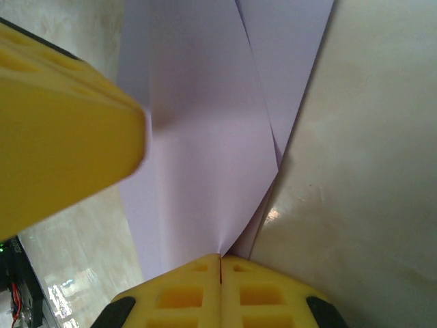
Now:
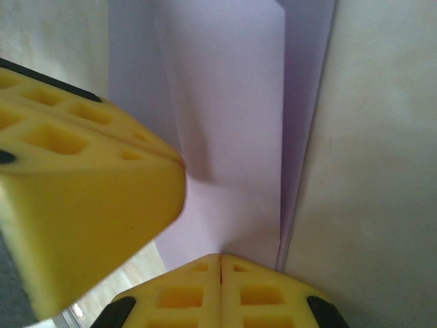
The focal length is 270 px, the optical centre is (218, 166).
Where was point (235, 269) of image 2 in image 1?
on the gripper
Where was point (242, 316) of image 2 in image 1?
on the gripper
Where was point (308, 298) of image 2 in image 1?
on the gripper
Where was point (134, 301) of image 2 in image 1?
on the gripper
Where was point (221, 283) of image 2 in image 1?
on the gripper
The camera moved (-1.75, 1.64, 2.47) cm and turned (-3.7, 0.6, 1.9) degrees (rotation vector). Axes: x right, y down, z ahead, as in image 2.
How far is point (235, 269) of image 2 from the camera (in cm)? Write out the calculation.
Match in image 1: it moves with the camera, so can't triangulate
Depth by eye ≈ 8.1 cm
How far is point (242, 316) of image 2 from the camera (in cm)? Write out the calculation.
Match in image 1: it moves with the camera, so can't triangulate
Depth by eye ≈ 5.7 cm
